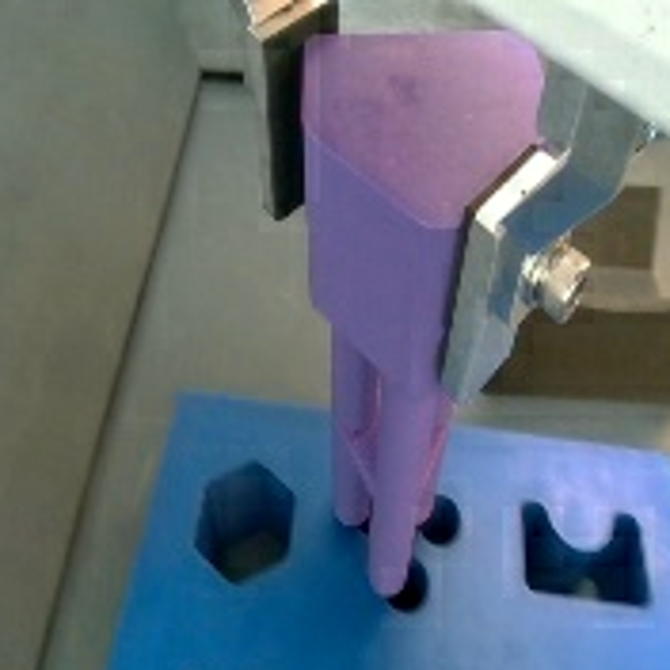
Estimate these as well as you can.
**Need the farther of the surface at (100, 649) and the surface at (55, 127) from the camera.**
The surface at (55, 127).

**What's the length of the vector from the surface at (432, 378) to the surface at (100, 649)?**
197 mm.

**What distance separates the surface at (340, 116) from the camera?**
142 mm.

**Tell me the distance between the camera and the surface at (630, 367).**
323 mm.

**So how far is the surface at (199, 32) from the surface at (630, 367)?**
370 mm.

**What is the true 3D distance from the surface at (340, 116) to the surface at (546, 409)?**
239 mm.

